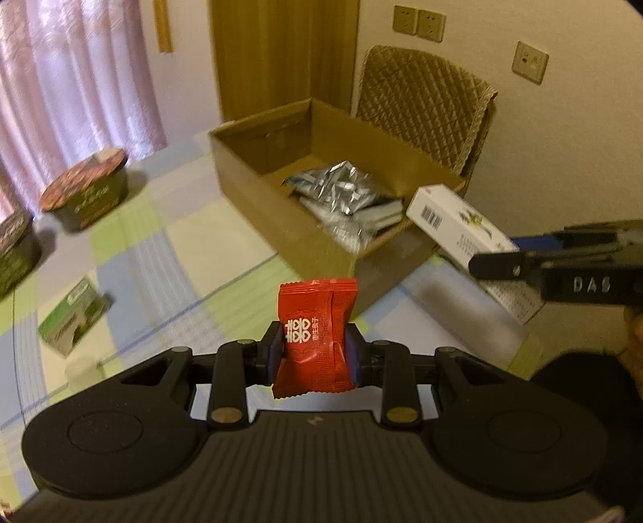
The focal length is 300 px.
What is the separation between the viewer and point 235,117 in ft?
2.42

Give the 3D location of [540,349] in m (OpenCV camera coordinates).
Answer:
(0.324, 0.134, 0.326)

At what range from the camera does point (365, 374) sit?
0.10 meters

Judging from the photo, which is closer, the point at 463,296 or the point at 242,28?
the point at 463,296

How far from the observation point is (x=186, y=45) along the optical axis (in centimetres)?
65.5

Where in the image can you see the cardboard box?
(257, 168)

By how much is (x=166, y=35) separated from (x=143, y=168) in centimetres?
54.4

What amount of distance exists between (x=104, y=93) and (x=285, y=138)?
3.856 ft

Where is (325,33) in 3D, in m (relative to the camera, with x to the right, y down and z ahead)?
(0.030, -0.672, 0.726)

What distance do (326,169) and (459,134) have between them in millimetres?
462

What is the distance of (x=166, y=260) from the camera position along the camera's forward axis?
0.43 m

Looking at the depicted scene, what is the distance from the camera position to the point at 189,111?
0.88 metres

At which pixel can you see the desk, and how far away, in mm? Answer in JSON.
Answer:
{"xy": [193, 250], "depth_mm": 443}

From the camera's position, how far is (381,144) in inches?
17.47

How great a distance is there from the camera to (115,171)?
1.484 feet

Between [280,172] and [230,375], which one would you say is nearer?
[230,375]

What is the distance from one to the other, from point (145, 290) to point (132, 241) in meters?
0.12

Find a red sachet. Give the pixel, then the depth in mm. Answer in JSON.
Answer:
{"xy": [315, 338], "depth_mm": 145}

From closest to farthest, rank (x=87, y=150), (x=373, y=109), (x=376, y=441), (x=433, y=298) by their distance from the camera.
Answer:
1. (x=376, y=441)
2. (x=433, y=298)
3. (x=373, y=109)
4. (x=87, y=150)

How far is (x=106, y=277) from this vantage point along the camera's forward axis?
0.40 meters
